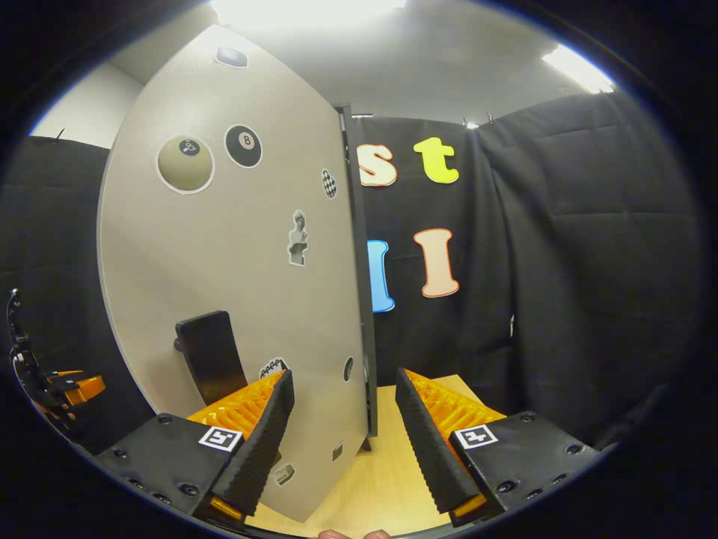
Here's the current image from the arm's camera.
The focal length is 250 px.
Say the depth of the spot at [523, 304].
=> 73.4 cm.
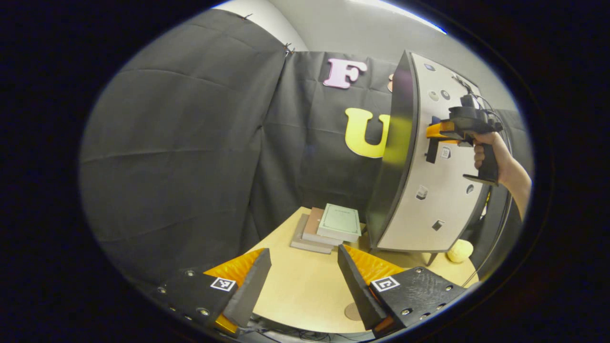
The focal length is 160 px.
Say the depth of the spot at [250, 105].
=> 78.9 cm.
